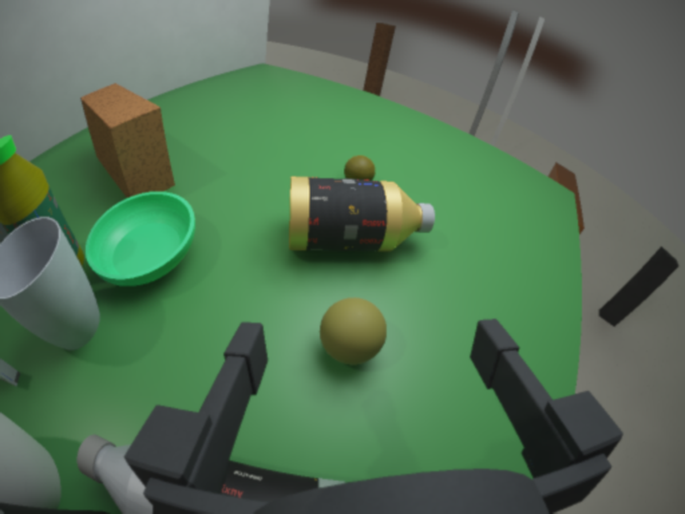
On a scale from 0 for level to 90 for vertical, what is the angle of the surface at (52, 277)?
89 deg

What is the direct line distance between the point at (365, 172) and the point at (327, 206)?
5.0 inches

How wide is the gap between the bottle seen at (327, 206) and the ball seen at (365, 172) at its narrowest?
1.9 inches

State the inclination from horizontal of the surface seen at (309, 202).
33 deg

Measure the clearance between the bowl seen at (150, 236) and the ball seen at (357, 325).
5.2 inches

